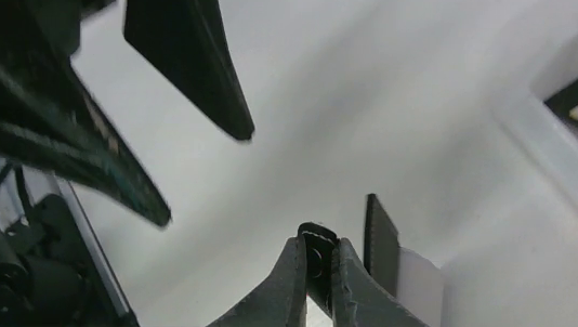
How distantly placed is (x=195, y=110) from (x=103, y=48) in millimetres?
146

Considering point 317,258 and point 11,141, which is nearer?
point 317,258

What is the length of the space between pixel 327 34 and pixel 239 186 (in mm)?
155

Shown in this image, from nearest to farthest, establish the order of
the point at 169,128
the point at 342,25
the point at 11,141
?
the point at 11,141, the point at 342,25, the point at 169,128

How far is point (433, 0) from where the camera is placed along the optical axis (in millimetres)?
395

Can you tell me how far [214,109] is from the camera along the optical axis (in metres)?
0.218

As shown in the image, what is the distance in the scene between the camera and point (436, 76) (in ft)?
1.216

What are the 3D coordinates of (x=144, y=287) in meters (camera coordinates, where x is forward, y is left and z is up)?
(0.402, 0.122, -0.106)

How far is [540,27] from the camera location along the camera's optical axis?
13.94 inches

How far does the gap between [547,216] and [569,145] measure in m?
0.055

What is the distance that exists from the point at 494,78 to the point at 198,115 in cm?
25.6

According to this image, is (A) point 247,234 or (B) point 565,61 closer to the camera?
(B) point 565,61

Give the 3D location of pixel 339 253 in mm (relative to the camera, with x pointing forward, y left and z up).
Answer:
(125, -14, -24)

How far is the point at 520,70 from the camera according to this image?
348 mm

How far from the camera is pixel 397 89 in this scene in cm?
37.9

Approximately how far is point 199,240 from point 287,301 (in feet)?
1.039

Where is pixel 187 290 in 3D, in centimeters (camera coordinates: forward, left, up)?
(38.6, 8.3, -10.5)

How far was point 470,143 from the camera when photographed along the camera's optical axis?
343 mm

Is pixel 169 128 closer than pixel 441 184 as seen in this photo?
No

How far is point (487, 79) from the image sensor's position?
0.355 meters

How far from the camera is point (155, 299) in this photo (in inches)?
15.53

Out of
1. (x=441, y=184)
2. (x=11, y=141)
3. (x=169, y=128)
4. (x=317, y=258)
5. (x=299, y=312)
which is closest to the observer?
(x=299, y=312)

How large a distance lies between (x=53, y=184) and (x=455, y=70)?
0.386 m
